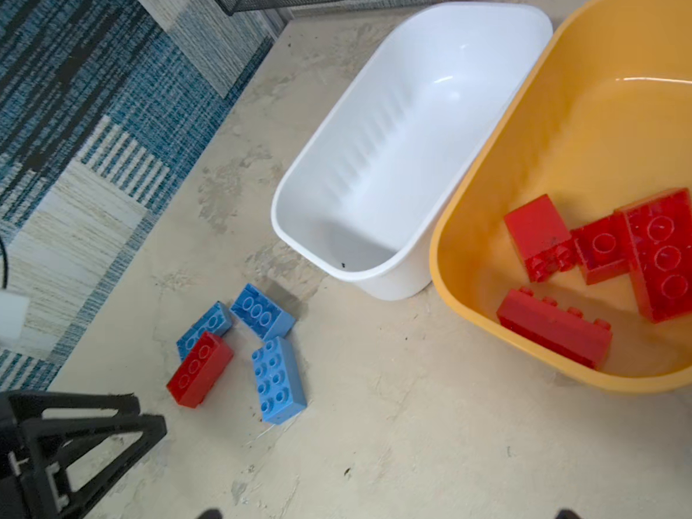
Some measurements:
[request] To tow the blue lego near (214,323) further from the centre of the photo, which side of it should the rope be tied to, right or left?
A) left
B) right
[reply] A) left
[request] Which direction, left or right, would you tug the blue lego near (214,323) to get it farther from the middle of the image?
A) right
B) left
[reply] B) left
